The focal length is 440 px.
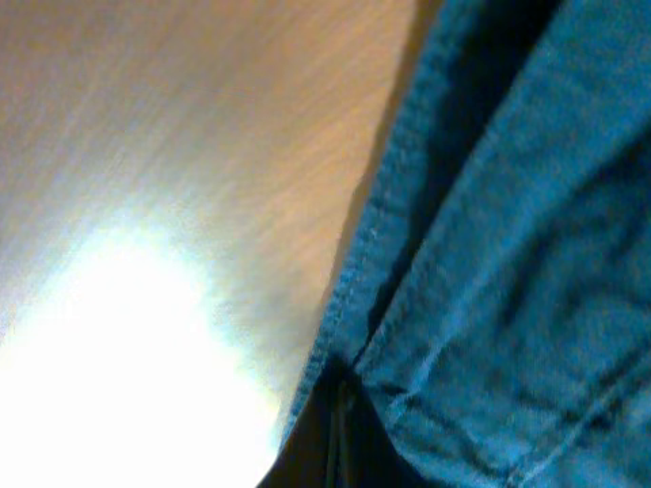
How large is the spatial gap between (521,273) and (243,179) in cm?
6.0

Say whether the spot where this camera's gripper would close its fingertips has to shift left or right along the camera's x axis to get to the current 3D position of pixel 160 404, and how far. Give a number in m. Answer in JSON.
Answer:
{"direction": "left", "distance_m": 0.043}

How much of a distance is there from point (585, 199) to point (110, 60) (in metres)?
0.089

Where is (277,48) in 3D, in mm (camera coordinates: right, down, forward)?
(-7, -30, 67)

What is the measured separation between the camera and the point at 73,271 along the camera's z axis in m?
0.090

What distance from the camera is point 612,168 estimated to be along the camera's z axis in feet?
0.272

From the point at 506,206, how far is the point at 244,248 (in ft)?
0.168

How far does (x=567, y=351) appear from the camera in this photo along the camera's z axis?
0.098 metres

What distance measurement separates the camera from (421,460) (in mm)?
110

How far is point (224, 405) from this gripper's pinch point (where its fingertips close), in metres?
0.029

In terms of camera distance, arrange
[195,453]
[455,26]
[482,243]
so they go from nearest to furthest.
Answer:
[455,26] → [482,243] → [195,453]

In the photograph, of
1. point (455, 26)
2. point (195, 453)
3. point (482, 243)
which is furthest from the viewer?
point (195, 453)

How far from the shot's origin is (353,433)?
0.068 m

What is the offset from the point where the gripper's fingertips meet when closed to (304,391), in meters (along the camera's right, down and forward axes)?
(-0.008, 0.000, 0.006)

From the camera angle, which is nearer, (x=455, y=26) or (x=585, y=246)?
(x=455, y=26)

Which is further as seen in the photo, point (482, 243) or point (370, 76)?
point (482, 243)

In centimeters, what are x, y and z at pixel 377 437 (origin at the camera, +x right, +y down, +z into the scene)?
(0.8, 3.0, 6.7)

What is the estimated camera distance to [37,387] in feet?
0.355

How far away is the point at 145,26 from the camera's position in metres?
0.067

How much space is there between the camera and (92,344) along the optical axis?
0.328 ft

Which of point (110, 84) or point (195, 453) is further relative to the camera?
point (195, 453)

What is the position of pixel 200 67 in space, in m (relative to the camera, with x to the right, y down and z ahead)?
(-0.019, -0.028, 0.069)

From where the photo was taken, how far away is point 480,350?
0.098m

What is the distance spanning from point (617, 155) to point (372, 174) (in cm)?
4.9

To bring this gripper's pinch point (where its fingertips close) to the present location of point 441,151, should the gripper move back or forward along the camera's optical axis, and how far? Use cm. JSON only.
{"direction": "back", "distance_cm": 1.7}

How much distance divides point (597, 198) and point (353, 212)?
0.050 meters

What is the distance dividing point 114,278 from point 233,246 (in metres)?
0.027
